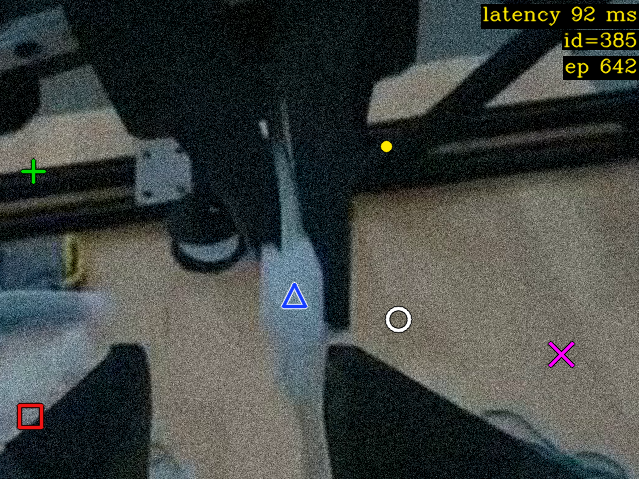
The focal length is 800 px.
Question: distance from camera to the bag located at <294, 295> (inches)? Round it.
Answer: Approximately 6 inches.

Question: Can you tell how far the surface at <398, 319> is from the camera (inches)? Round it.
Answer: Approximately 24 inches.

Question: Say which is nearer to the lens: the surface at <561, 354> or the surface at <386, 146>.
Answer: The surface at <561, 354>.

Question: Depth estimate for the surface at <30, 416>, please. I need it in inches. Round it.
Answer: Approximately 21 inches.

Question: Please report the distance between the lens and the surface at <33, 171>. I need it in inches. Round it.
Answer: Approximately 29 inches.

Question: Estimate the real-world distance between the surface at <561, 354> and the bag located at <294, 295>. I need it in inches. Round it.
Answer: Approximately 19 inches.

